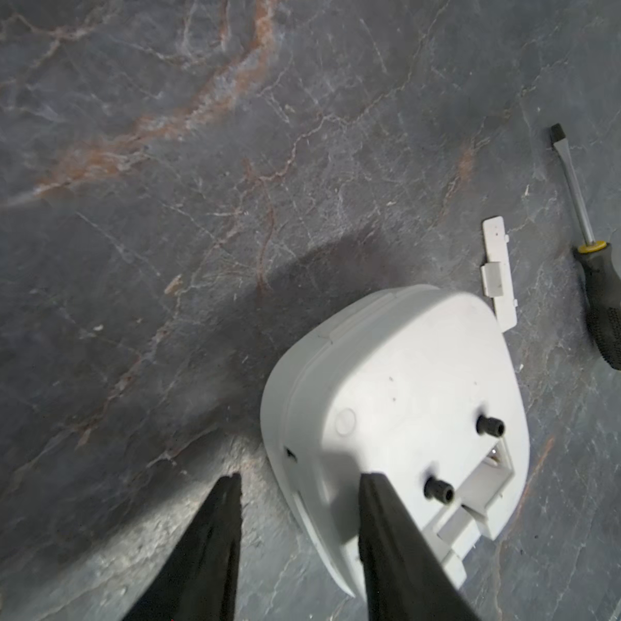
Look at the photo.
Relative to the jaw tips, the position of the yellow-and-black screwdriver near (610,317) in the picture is higher.
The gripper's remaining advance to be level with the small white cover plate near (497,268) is 10.3 cm.
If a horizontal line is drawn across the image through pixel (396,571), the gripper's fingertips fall above it.
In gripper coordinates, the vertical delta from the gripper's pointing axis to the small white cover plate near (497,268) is 2.2 cm up.
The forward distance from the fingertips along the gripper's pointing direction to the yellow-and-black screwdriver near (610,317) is 13.0 cm.
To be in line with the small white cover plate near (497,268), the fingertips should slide 10.4 cm right.
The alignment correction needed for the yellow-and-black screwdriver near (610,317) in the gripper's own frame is 20.1 cm right and 2.0 cm down.
